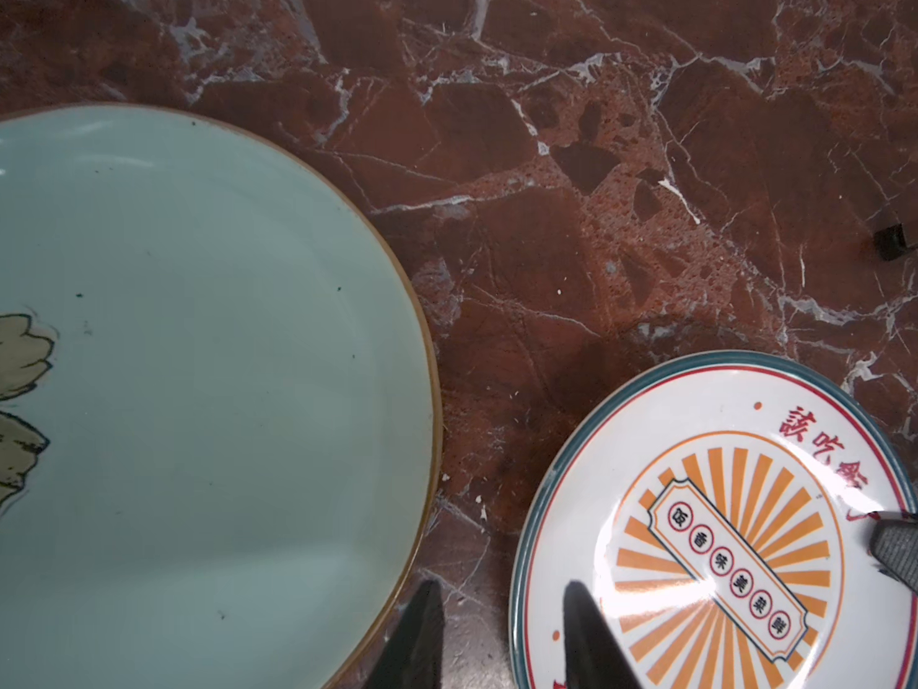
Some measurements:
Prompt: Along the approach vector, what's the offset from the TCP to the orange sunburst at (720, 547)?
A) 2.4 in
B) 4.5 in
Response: A

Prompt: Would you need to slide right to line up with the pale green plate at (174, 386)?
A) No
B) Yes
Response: A

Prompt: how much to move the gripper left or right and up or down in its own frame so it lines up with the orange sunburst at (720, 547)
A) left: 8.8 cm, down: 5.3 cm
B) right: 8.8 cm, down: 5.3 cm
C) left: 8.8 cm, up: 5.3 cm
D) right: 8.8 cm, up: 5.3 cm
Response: B

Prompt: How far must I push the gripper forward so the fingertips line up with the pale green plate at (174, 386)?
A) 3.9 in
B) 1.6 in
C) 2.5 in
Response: C

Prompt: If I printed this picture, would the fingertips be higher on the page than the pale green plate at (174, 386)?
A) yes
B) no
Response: B

